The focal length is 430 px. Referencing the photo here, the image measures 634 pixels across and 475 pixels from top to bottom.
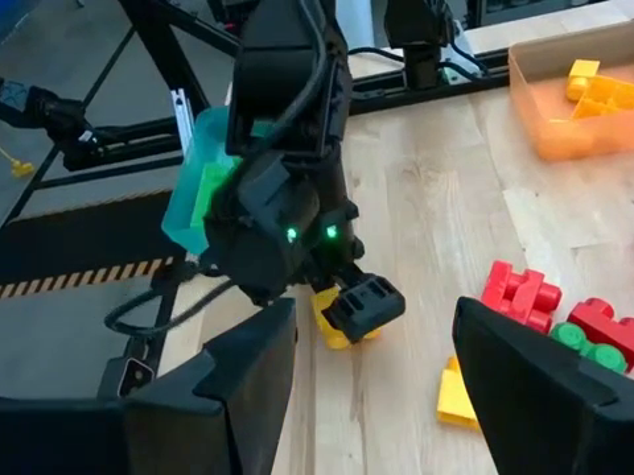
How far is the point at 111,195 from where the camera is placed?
2.185m

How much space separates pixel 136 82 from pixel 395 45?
2.759 metres

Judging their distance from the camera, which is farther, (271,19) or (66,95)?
(66,95)

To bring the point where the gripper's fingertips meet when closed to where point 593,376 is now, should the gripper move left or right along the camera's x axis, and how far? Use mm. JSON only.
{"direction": "right", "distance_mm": 26}

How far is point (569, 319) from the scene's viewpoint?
1.232 ft

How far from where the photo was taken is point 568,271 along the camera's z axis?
1.408ft

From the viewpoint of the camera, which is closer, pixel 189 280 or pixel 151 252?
pixel 189 280

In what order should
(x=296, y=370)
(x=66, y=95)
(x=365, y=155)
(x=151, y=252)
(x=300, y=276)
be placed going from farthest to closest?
(x=66, y=95) → (x=151, y=252) → (x=365, y=155) → (x=296, y=370) → (x=300, y=276)

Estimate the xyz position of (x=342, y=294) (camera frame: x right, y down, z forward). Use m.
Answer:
(0.021, 0.047, 0.346)

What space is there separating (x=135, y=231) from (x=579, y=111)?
1859 millimetres

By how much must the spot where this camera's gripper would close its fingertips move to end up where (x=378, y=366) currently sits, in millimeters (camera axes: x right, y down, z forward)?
(45, 109, 315)

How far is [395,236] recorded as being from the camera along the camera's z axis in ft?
1.695

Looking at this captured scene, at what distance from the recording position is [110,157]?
2.552ft

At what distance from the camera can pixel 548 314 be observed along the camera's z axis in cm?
39.4

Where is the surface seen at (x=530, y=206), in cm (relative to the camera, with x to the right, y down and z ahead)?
(25.3, -3.7, 49.2)

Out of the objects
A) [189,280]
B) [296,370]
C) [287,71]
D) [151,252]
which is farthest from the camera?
[151,252]

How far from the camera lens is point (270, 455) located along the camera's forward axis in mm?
81

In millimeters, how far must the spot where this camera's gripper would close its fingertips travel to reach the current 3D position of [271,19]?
253

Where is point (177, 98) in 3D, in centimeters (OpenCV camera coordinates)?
(-21.0, -21.1, 66.0)

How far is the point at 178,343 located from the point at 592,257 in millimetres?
467

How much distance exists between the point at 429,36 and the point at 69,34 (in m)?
4.236

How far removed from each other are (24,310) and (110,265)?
0.388m

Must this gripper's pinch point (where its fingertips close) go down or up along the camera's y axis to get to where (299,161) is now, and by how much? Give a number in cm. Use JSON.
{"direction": "up", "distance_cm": 7.0}

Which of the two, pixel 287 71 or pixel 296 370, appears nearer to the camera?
pixel 287 71

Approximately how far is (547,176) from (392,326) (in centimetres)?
27.4

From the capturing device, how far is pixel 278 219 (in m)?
0.263

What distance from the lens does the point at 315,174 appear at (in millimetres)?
300
